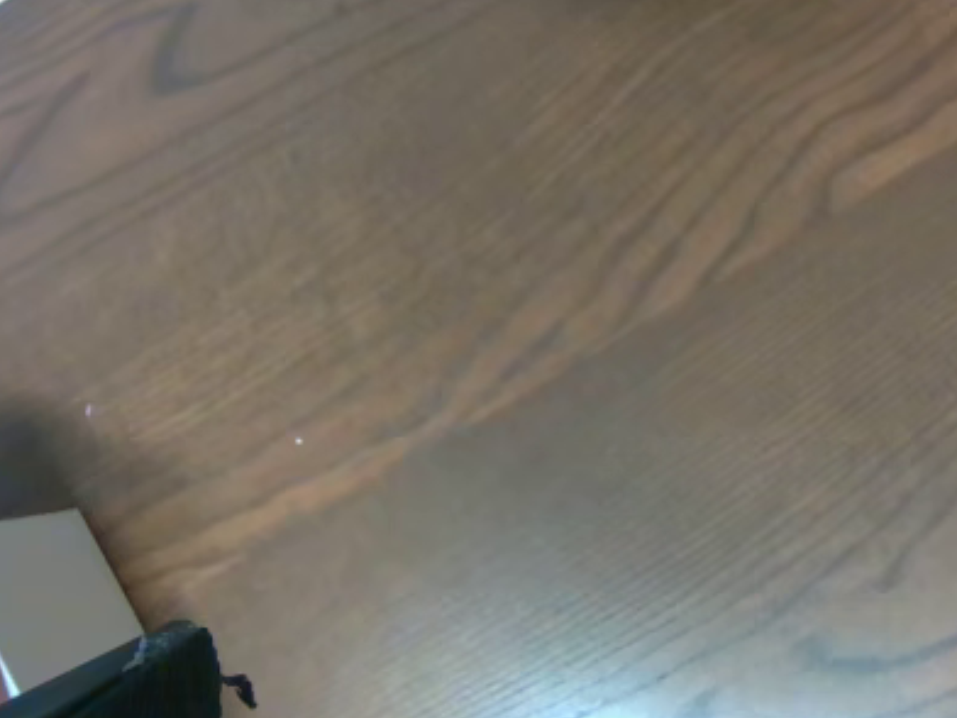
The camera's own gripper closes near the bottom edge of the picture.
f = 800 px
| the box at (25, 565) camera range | 38.4 centimetres |
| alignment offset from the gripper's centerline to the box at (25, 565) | Left 27.8 centimetres / down 16.0 centimetres |
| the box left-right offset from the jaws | Left 27.8 centimetres |
